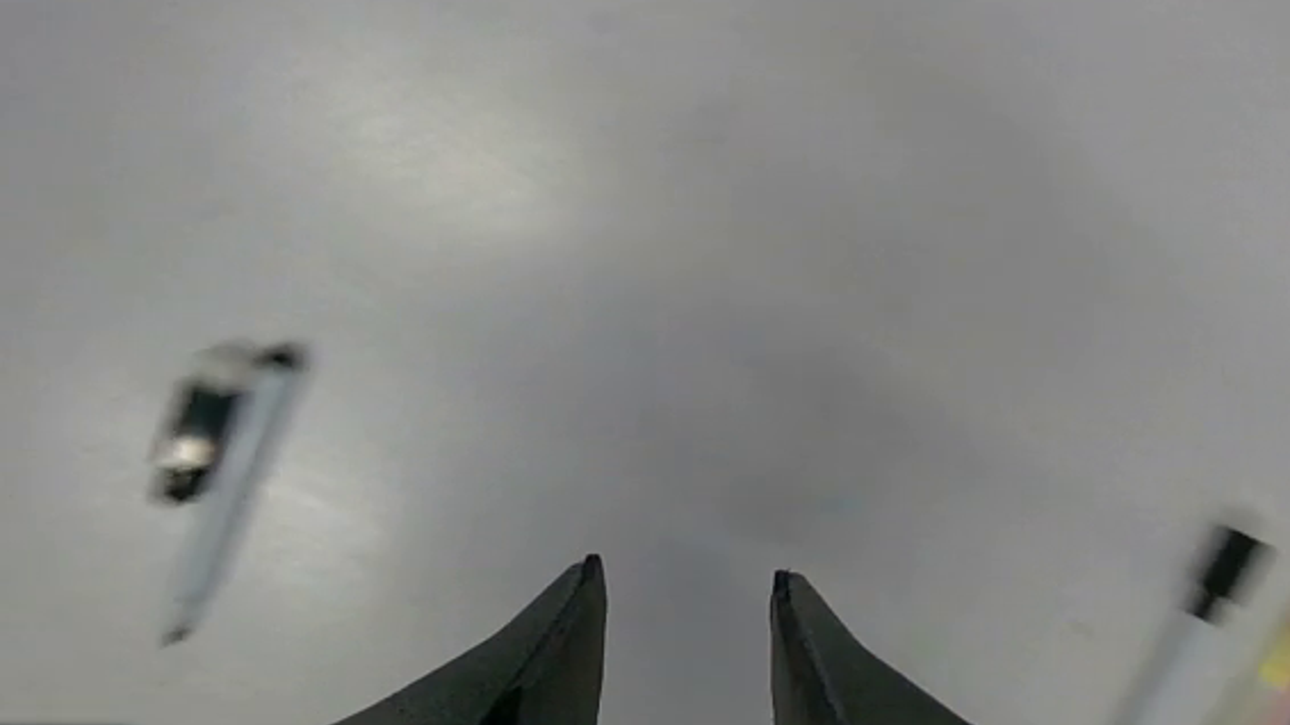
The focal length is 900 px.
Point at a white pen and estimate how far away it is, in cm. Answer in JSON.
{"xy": [219, 509], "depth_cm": 24.5}
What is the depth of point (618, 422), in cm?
26.5
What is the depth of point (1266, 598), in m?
0.334
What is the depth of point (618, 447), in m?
0.266
